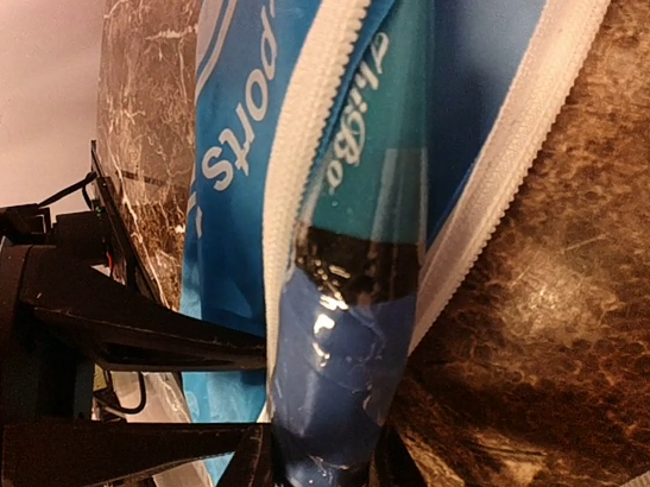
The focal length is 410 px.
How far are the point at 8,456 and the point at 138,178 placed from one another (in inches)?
10.32

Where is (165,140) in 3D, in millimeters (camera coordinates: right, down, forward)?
(-97, -62, 229)

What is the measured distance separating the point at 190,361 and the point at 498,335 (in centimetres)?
9.1

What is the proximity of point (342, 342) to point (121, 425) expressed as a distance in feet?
0.22

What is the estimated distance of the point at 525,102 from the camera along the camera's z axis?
0.204 ft

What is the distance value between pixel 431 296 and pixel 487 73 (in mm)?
47

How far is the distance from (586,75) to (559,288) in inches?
1.53

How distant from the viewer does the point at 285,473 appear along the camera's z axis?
0.261 feet

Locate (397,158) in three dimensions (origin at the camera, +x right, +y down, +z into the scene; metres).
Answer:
(0.010, -0.012, 0.057)

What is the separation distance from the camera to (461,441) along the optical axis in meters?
0.09

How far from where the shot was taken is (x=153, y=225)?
10.85 inches

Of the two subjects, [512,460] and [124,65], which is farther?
[124,65]

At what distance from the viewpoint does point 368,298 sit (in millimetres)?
63

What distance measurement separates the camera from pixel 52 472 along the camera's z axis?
7.3 centimetres

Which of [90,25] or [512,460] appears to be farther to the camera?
[90,25]

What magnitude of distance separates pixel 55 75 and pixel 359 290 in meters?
0.59

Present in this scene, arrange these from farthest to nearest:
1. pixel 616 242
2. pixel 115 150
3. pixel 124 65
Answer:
1. pixel 115 150
2. pixel 124 65
3. pixel 616 242

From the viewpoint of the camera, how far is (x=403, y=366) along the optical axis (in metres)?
0.07

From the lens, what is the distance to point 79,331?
0.10m

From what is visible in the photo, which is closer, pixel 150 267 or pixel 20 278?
pixel 20 278

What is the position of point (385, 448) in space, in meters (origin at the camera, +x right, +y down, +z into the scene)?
(0.013, 0.042, 0.076)

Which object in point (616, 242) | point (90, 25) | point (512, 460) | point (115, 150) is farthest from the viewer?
point (90, 25)

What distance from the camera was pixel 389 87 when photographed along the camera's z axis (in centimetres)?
5.4
